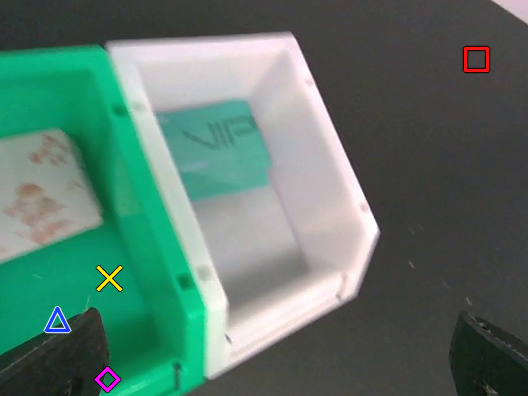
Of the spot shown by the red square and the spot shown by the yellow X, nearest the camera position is the spot shown by the yellow X.
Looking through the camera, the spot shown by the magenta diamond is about 194 mm away.
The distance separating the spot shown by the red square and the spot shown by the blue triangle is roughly 563 mm.
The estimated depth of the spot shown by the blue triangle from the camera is 217 mm.
